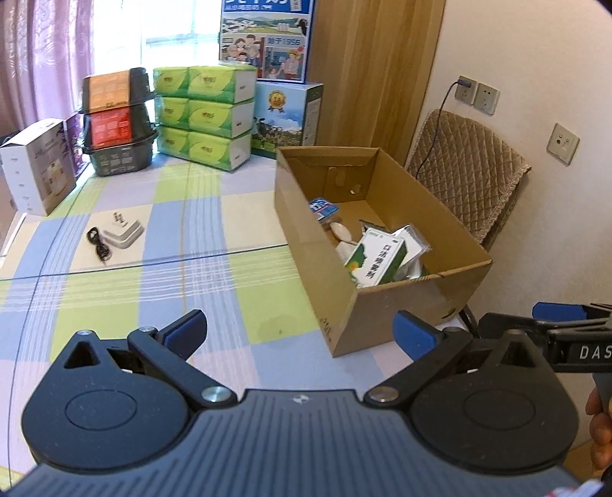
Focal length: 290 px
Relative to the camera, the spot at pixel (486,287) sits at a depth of 81.2 cm.
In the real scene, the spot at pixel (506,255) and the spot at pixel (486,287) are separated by 14.3 cm, point to point.
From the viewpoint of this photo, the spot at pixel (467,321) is 43.6 cm away.
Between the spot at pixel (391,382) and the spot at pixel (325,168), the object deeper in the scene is the spot at pixel (325,168).
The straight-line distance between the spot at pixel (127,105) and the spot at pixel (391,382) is 69.7 cm.
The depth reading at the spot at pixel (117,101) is 48.8 cm.
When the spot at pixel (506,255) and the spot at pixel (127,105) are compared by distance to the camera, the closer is the spot at pixel (127,105).
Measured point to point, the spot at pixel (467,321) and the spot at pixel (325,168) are 39.4 cm apart.
